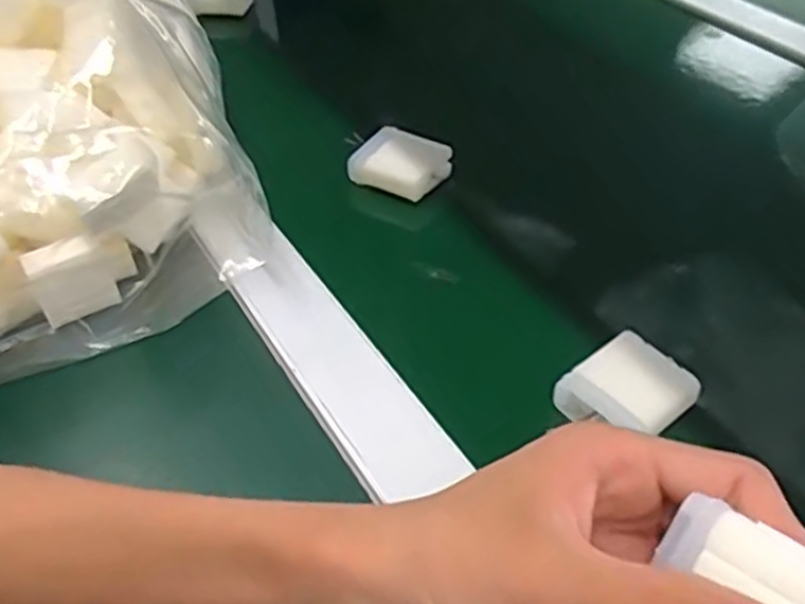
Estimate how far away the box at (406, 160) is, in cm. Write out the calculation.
Opposite edges: (357, 148), (448, 177)
Actual size ≈ 5.7 cm
Size in pixels = √((448 − 357)² + (177 − 148)²) = 96 px
Focal length ≈ 820 px
Distance = focal length × actual size ÷ size in pixels = 820 × 5.7 ÷ 96 = 48.7 cm
